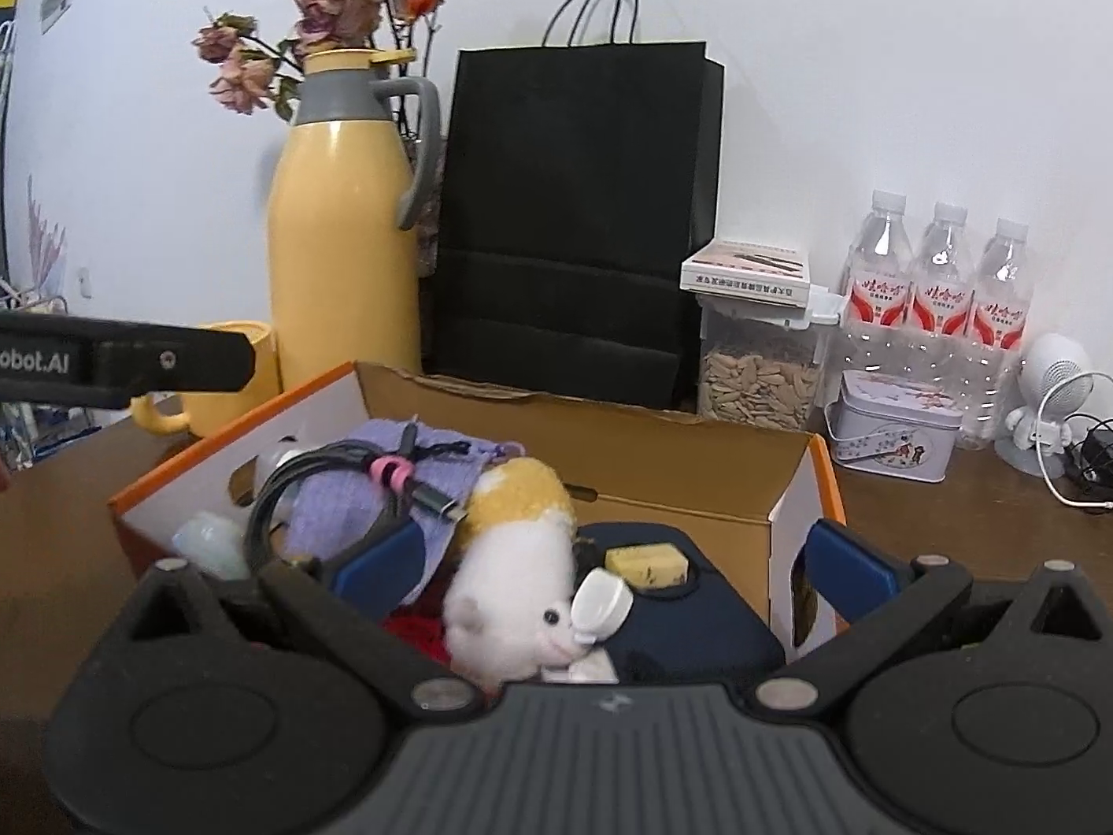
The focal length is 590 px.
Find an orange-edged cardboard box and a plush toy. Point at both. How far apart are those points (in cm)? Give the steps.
Orange-edged cardboard box: pixel (741, 489), depth ~ 36.1 cm
Plush toy: pixel (504, 614), depth ~ 21.4 cm
Gap across the image ~ 12.5 cm
Depth gap = 36.1 - 21.4 = 14.7 cm
Distance = sqrt(gap across the image**2 + depth gap**2) = sqrt(12.5**2 + 14.7**2) = 19.3 cm
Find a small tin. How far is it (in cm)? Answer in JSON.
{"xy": [889, 425], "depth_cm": 43.1}
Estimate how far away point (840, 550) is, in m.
0.116
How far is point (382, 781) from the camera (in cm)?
4.1
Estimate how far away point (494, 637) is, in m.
0.208
